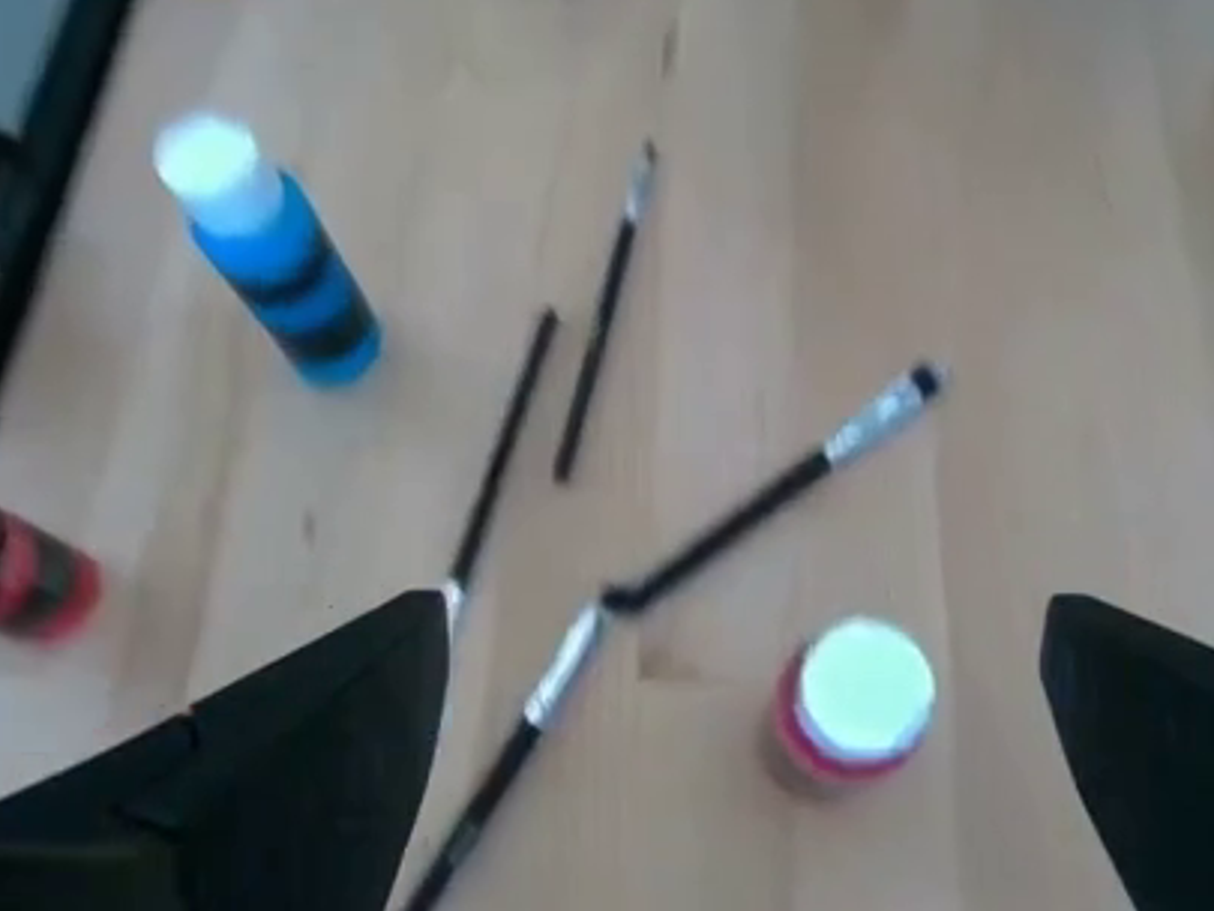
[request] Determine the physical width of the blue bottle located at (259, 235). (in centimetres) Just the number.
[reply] 3.2
